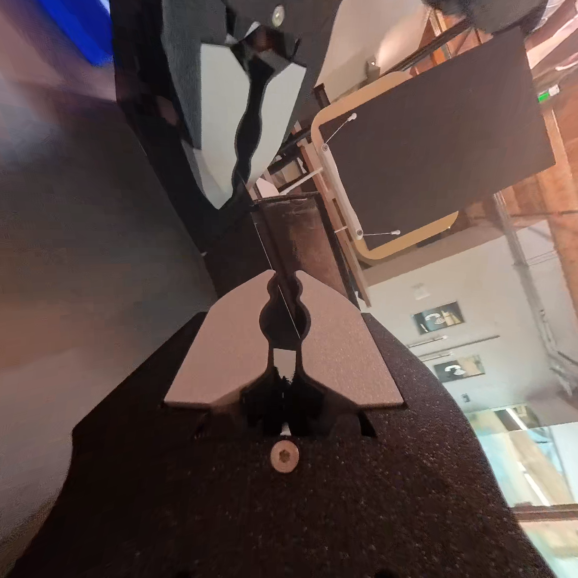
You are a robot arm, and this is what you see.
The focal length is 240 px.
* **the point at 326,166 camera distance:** 52 centimetres
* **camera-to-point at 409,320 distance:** 466 centimetres
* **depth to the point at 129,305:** 17 centimetres
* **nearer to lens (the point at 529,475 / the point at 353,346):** the point at 353,346
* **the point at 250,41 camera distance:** 12 centimetres
